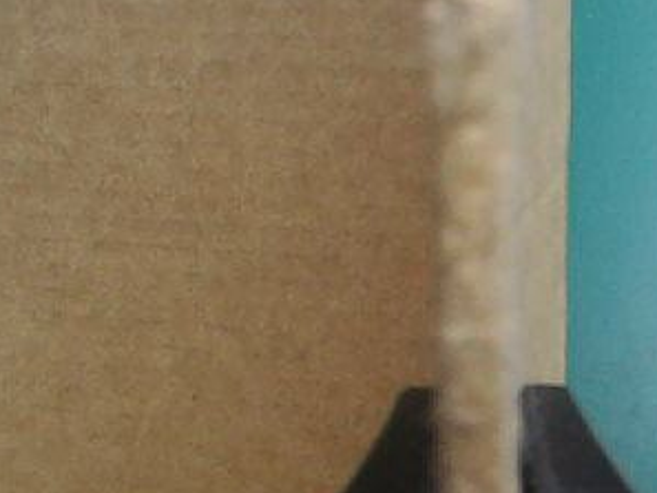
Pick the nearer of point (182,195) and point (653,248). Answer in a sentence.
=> Of point (182,195) and point (653,248), the camera is closer to point (182,195).
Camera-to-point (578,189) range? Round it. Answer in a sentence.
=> In camera coordinates, point (578,189) has a depth of 49 cm.
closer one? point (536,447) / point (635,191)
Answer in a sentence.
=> In this photo, of point (536,447) and point (635,191), the one closer to the camera is point (536,447).
